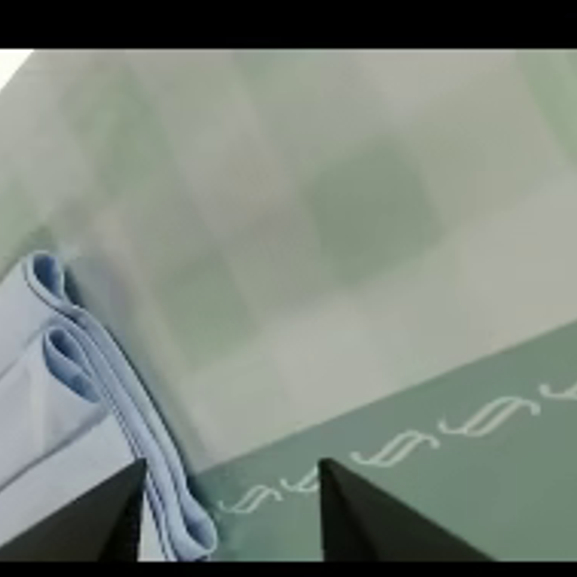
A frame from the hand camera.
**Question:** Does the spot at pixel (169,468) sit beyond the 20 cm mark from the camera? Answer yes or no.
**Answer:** Yes.

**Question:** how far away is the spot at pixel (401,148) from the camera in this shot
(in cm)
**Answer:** 25 cm.

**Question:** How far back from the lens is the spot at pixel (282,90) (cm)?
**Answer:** 27 cm.

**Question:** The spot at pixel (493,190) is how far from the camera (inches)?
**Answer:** 9 in.

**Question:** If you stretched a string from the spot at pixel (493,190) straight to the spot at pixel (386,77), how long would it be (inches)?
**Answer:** 2 in.

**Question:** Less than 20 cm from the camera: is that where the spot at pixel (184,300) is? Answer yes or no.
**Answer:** No.

